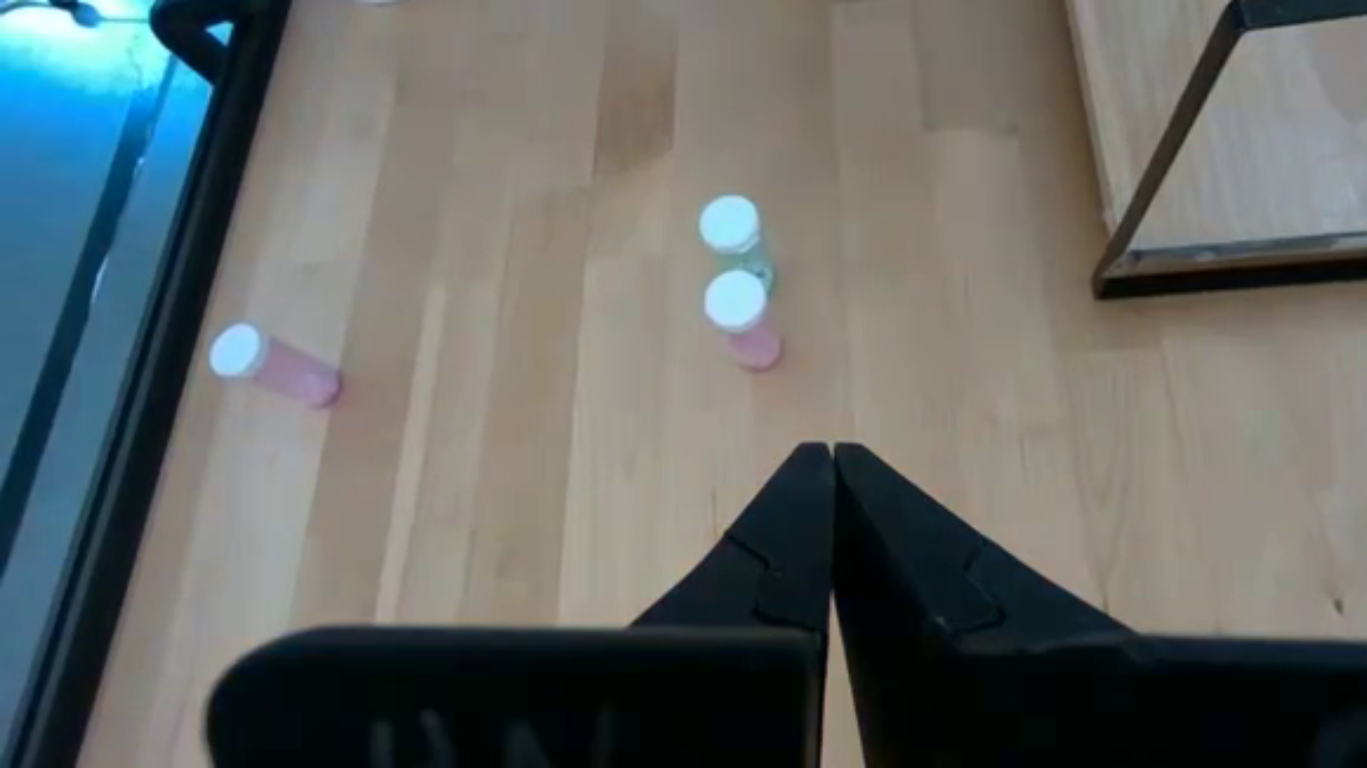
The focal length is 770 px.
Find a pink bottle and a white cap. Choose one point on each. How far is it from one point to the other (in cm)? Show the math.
Pink bottle: pixel (253, 356), depth ≈ 35.8 cm
White cap: pixel (736, 300), depth ≈ 32.4 cm
Offset in the image plane ≈ 23.1 cm
Depth offset = 35.8 − 32.4 = 3.4 cm
Total distance = √(offset in the image plane² + depth offset²) = √(23.1² + 3.4²) = 23.3 cm
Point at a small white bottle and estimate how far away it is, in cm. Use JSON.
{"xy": [731, 215], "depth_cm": 33.8}
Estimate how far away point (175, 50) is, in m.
0.524
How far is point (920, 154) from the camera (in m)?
0.405
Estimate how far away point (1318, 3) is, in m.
0.191
